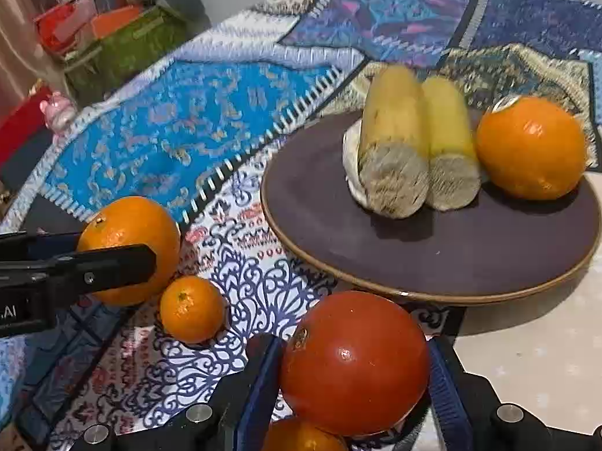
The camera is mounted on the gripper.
Sweeping the red tomato near x=356, y=359 closer to the large orange near x=530, y=145: fingers go on which side of the red tomato near x=356, y=359, left or right, in the camera view? Answer: left
Would `dist(the red tomato near x=356, y=359) > dist(the large orange near x=530, y=145)` evaluate to true, with dist measured from the camera? Answer: no
If the red tomato near x=356, y=359 were moved to exactly where the large orange near x=530, y=145 is, would it look bigger in the photo? Answer: no
With pixel x increasing to the right, is the image centre's x minus the brown plate near x=494, y=249's x-coordinate negative or positive? Answer: negative
If you trim the photo inward from its right edge, which gets cut off first, the red tomato near x=356, y=359 or the large orange near x=530, y=145? Answer: the large orange
